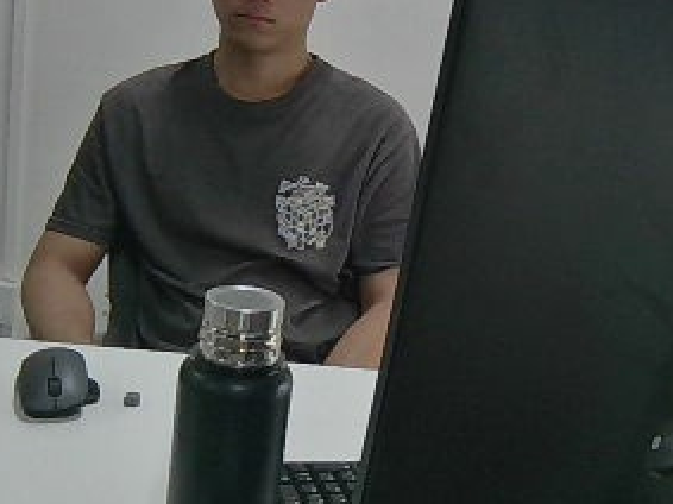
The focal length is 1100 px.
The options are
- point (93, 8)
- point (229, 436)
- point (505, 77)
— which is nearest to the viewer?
point (505, 77)

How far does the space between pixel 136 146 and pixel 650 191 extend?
1097 millimetres

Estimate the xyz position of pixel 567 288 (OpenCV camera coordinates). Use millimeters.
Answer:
(111, 18, 524)

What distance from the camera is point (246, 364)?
66.9cm

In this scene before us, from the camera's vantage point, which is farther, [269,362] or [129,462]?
[129,462]

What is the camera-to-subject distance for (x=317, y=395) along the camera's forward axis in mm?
1105

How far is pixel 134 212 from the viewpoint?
1532 millimetres

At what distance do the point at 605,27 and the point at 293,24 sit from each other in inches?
40.74

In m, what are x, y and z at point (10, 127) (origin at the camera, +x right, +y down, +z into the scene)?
(-0.653, -0.250, 2.295)

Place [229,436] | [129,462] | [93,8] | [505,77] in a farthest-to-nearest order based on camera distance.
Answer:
[93,8]
[129,462]
[229,436]
[505,77]

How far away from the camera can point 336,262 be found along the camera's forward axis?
58.82 inches

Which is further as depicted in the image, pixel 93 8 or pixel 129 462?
pixel 93 8

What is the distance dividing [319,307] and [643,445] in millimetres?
920

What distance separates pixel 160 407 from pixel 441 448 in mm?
556

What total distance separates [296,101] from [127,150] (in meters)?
0.24

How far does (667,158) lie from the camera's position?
521 millimetres

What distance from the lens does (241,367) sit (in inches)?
26.31

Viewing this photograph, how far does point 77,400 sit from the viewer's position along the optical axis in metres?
1.00

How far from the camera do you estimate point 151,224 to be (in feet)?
5.01

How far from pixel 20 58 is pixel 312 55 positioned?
2.962 feet

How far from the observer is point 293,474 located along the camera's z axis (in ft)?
2.97

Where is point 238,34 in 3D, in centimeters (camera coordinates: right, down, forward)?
(-12.7, -28.6, 147.6)

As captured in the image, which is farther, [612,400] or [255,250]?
[255,250]
